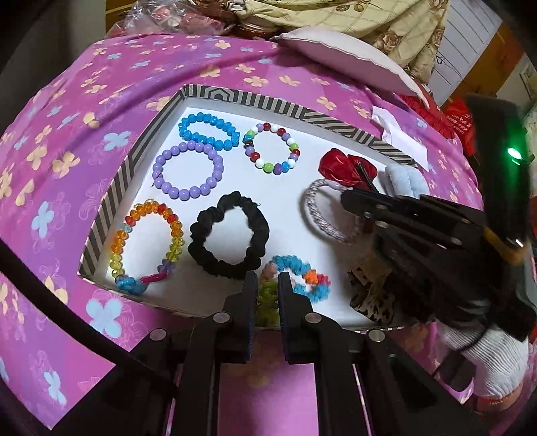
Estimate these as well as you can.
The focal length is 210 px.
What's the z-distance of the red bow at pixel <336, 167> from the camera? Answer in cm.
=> 21.7 cm
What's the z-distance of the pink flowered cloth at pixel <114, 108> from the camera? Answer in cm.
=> 17.8 cm
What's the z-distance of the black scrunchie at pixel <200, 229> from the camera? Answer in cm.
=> 15.0 cm
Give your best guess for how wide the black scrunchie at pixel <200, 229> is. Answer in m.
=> 0.063 m
